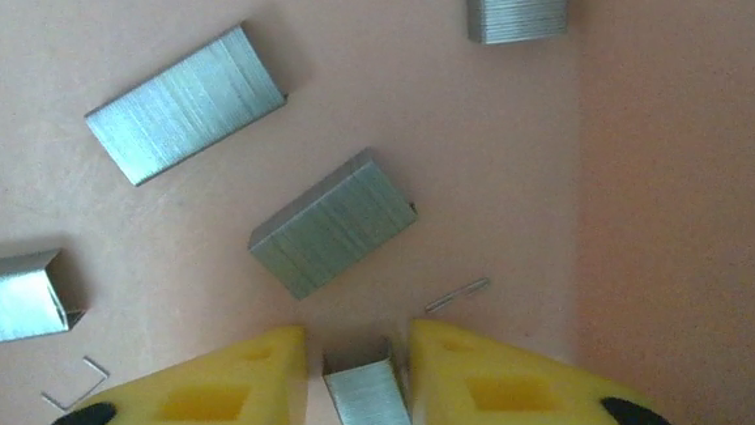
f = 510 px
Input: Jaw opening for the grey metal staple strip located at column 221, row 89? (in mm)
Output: 12 millimeters
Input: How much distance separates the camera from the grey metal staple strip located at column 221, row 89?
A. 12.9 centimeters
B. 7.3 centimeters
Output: B
